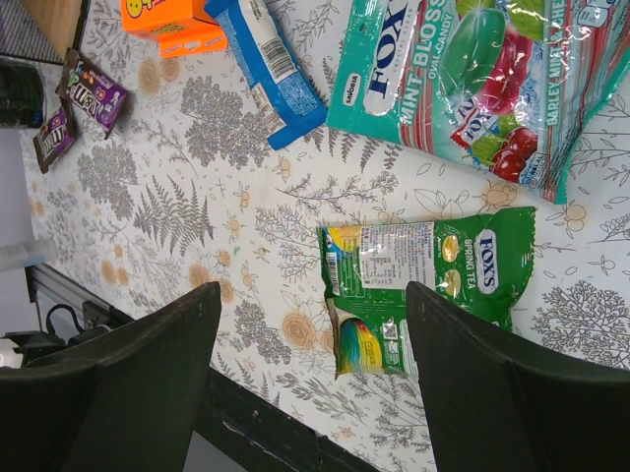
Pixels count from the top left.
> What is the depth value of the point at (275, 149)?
350 mm
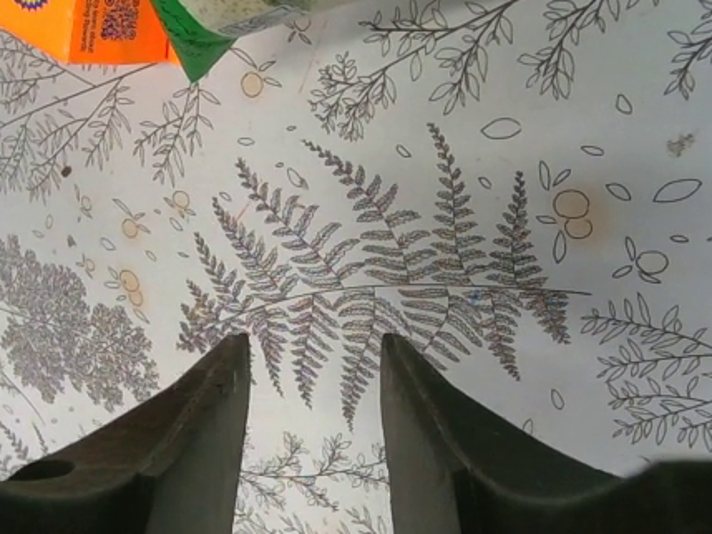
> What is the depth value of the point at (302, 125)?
205 mm
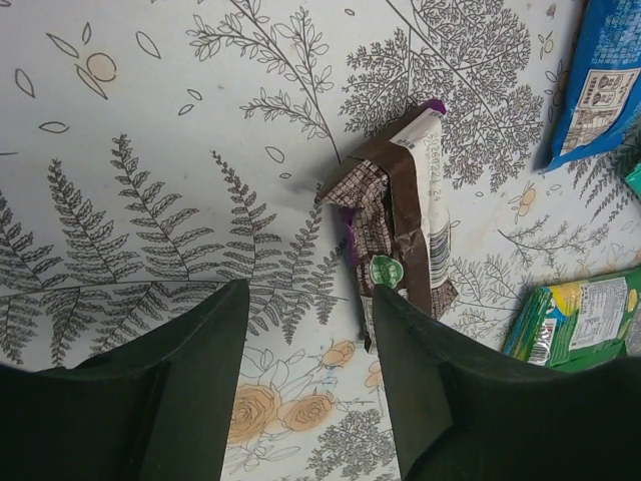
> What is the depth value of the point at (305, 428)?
220 mm
